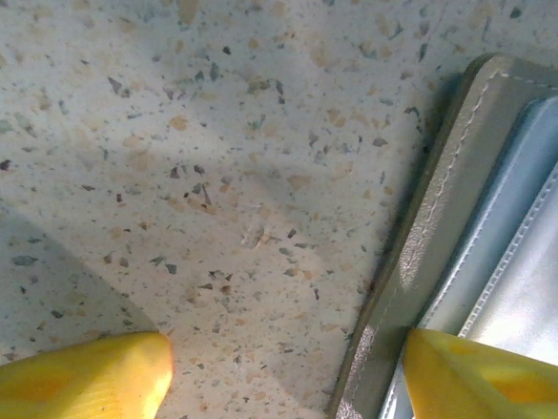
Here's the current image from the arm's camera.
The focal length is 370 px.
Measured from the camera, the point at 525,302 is 9.4 centimeters away.
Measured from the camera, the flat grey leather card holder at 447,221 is 8.0 centimeters away.
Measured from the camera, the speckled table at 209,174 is 7.4 centimeters away.
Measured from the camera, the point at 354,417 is 10.2 centimeters away.
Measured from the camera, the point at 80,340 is 8.4 centimeters away.
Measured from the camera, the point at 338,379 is 9.9 centimeters away.
